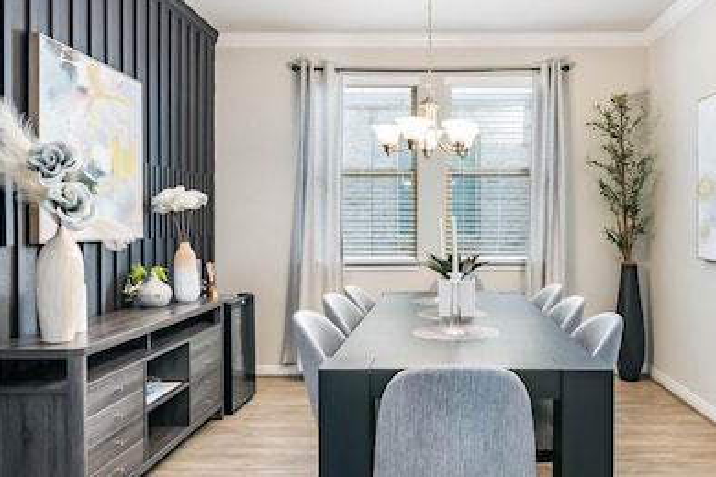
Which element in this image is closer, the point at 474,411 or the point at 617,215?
the point at 474,411

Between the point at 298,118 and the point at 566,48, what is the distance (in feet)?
7.26

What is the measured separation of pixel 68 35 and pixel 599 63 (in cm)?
372

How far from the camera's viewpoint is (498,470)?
1718 millimetres

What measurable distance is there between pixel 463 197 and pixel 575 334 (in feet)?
8.11

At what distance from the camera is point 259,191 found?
521 cm

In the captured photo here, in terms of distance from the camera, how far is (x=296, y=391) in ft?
15.4

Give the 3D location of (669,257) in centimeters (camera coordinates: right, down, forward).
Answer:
(228, 14, 437)

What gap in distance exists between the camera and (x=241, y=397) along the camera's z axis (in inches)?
171

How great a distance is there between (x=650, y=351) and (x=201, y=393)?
11.0ft

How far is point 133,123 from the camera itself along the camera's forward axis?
3.80 metres

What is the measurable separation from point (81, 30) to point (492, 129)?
302cm

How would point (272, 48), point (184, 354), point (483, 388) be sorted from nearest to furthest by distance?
point (483, 388) → point (184, 354) → point (272, 48)

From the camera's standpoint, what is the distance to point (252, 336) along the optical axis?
15.1ft

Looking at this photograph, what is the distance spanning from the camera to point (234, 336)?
13.9 ft

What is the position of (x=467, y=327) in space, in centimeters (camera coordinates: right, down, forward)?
(47, 38, 264)

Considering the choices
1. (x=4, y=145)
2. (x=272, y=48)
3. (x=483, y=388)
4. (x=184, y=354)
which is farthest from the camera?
(x=272, y=48)

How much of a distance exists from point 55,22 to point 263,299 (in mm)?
2650

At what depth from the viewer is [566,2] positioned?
13.6 feet

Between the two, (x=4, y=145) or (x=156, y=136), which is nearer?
(x=4, y=145)

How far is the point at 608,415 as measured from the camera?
6.12 feet

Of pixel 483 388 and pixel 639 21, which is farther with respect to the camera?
pixel 639 21

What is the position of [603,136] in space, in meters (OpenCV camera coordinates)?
(1.96, -0.82, 4.84)
